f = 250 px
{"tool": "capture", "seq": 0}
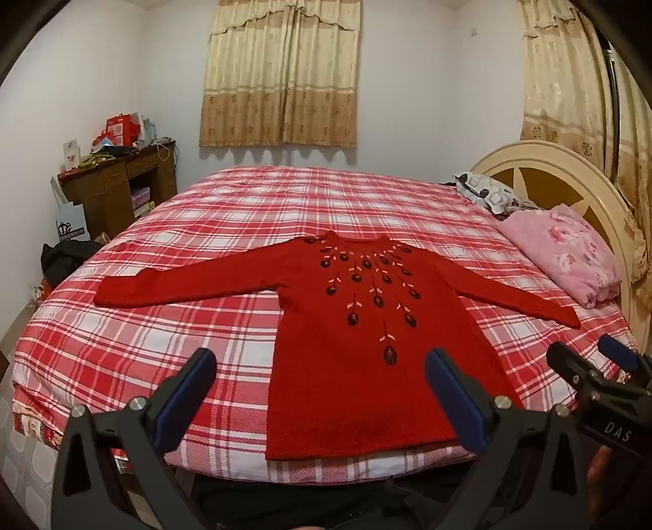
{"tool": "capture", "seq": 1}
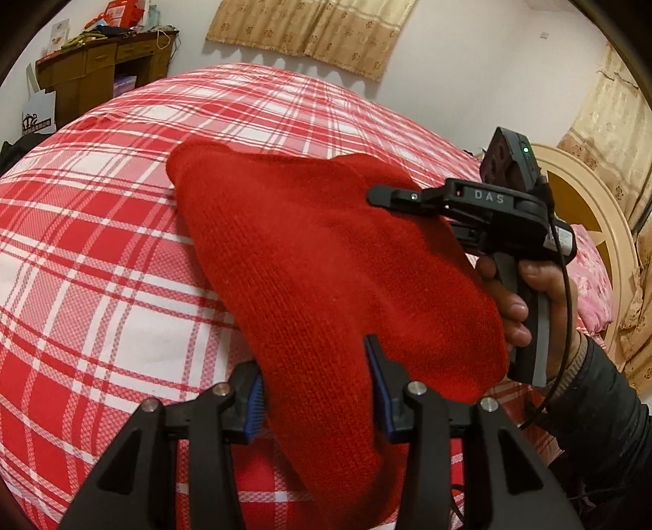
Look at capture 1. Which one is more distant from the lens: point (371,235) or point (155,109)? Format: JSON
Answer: {"value": "point (155,109)"}
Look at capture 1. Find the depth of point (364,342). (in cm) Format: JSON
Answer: {"value_cm": 10}
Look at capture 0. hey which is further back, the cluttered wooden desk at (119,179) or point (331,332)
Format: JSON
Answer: {"value": "cluttered wooden desk at (119,179)"}
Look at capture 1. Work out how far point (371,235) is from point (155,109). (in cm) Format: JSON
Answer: {"value_cm": 41}
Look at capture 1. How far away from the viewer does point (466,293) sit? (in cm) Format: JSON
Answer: {"value_cm": 14}
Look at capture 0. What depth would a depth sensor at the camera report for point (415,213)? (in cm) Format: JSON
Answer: {"value_cm": 87}
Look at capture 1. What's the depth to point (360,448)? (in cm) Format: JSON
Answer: {"value_cm": 7}
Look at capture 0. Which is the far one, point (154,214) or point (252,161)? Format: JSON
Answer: {"value": "point (252,161)"}
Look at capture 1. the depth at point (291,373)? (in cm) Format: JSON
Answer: {"value_cm": 9}
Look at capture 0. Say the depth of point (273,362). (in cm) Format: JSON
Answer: {"value_cm": 31}
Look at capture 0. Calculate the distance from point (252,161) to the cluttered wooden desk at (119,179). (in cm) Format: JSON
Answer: {"value_cm": 127}
